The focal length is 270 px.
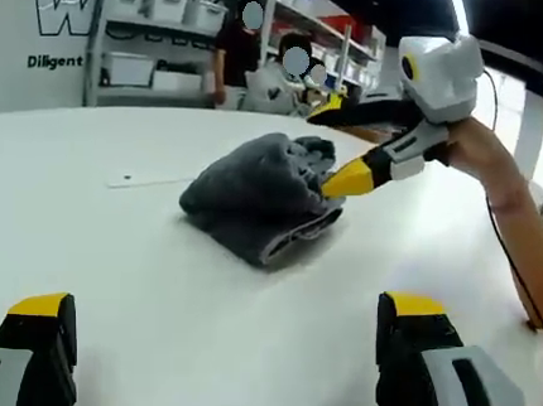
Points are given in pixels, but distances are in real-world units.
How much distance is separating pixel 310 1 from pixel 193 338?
3.542 metres

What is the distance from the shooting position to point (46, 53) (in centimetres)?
139.5

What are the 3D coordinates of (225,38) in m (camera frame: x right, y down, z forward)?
(-0.323, -1.301, 1.819)

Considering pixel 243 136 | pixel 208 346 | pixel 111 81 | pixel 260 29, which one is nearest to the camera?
pixel 208 346

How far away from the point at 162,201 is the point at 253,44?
2.050 meters

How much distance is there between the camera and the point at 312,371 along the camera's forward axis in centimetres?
14.6

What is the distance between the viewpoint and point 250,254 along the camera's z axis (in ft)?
0.737

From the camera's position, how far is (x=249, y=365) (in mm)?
142

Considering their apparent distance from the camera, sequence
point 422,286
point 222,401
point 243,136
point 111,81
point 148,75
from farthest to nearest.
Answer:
point 148,75
point 111,81
point 243,136
point 422,286
point 222,401

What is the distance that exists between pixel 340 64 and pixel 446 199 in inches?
137.58

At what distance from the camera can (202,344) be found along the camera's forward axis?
0.146 m

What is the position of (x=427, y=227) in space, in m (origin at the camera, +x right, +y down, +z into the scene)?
(0.269, 0.046, 0.403)

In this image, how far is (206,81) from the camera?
233.5cm

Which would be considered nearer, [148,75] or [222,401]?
[222,401]

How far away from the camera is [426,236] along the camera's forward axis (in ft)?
1.215

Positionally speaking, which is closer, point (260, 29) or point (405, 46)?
point (405, 46)

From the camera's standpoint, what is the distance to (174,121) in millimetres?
695

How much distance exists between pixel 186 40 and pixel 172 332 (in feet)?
9.482

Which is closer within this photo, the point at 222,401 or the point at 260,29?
the point at 222,401

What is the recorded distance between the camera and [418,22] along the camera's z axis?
358.4 centimetres

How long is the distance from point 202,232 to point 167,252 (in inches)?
1.93

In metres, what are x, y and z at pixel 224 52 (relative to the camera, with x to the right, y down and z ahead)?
(-0.333, -1.165, 1.823)

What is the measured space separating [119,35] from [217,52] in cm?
102.8
